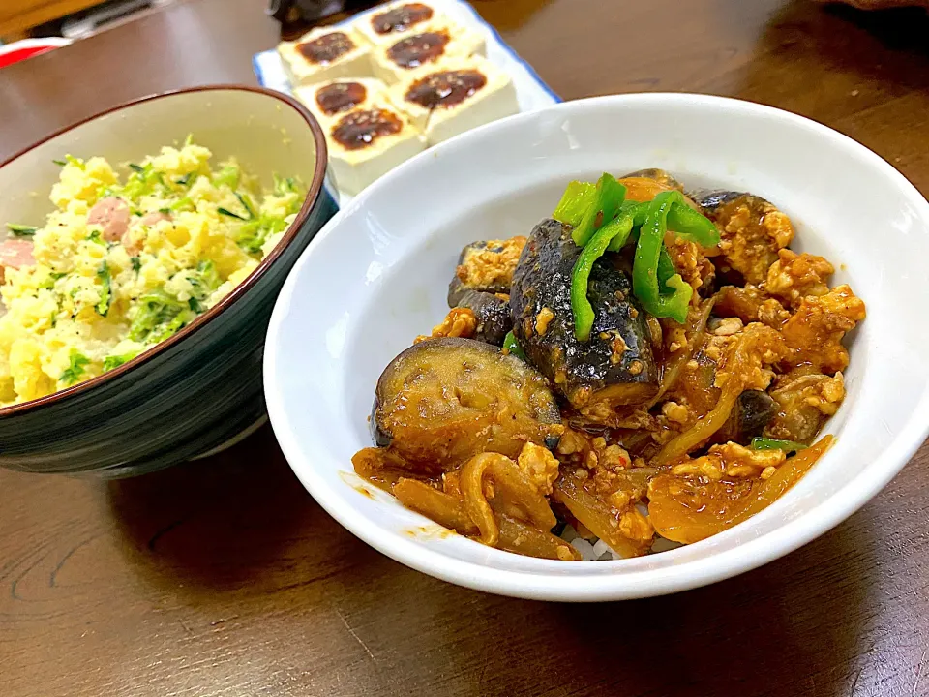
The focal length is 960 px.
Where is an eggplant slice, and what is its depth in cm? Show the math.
Location: (553, 326)
Edges: (529, 235), (628, 404)
Size in pixels = sqrt((628 - 529)^2 + (404 - 235)^2) = 196 px
Real size: about 5.2 cm
Distance from the camera = focal length * real size / size in pixels = 960 * 5.2 / 196 = 25.5 cm
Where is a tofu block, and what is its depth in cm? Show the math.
Location: (456, 97)
Edges: (394, 103), (515, 89)
Size in pixels = sqrt((515 - 394)^2 + (103 - 89)^2) = 122 px
Real size: about 5.4 cm
Distance from the camera = focal length * real size / size in pixels = 960 * 5.4 / 122 = 42.5 cm
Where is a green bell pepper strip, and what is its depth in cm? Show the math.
Location: (651, 264)
Edges: (655, 196), (663, 317)
Size in pixels = sqrt((663 - 655)^2 + (317 - 196)^2) = 121 px
Real size: about 3.2 cm
Distance from the camera = focal length * real size / size in pixels = 960 * 3.2 / 121 = 25.4 cm
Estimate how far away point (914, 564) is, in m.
0.255
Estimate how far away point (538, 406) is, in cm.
25.6
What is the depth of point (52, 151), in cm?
35.6
